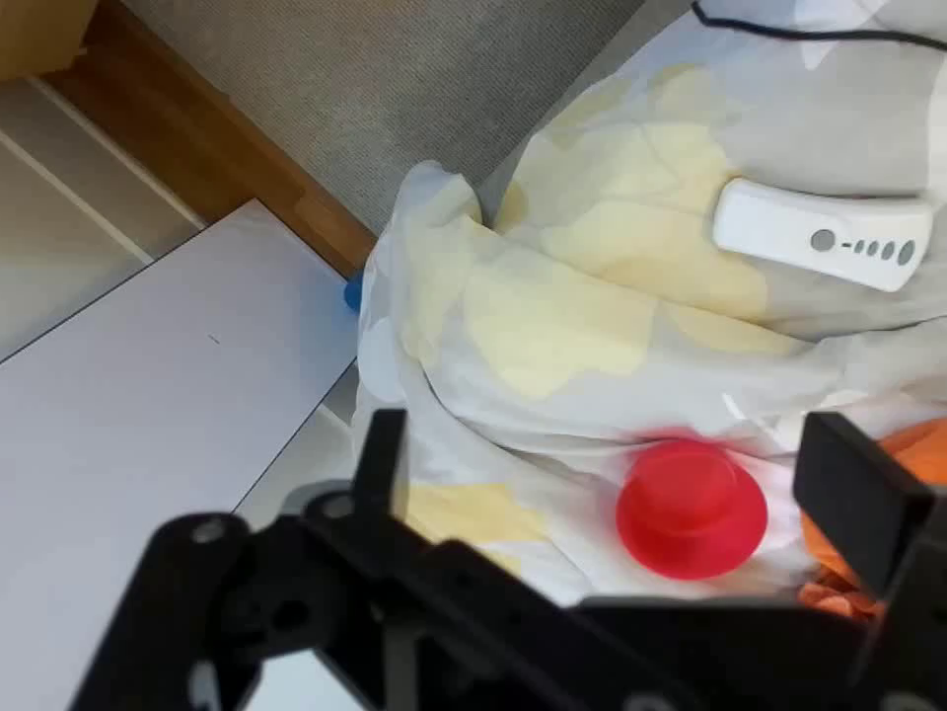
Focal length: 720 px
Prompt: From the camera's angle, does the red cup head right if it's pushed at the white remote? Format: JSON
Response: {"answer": "yes"}

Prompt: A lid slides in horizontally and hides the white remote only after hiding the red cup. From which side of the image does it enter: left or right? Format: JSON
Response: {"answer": "left"}

